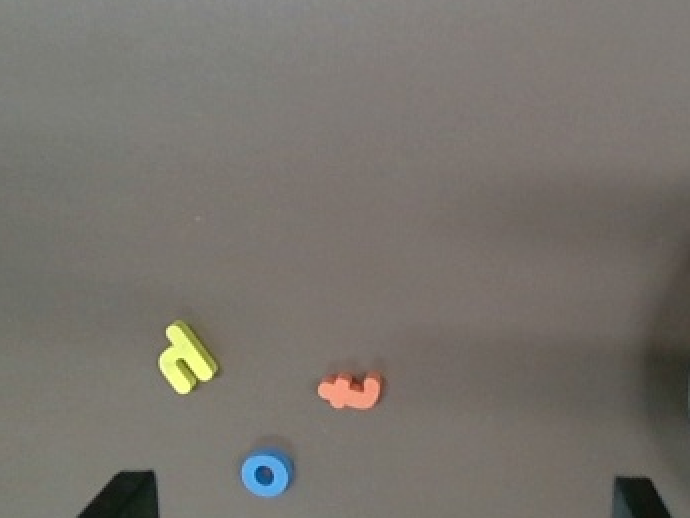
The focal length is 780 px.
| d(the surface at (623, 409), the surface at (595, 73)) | 17 centimetres |
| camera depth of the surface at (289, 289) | 39 centimetres |
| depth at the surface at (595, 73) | 33 centimetres |
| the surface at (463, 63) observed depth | 35 centimetres |
